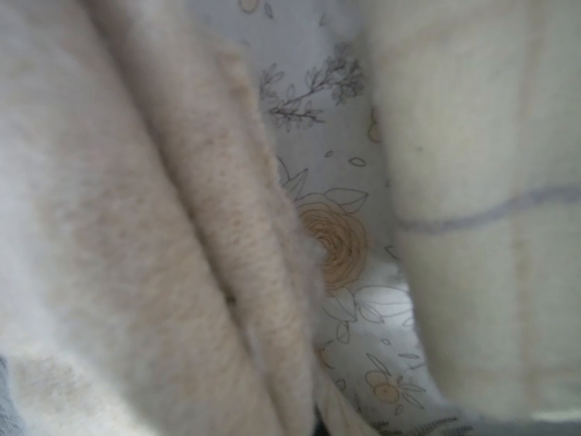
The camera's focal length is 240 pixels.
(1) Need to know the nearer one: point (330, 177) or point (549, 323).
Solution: point (549, 323)
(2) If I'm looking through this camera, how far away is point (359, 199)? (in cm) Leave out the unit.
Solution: 9.7
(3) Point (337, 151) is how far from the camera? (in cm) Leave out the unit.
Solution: 9.5
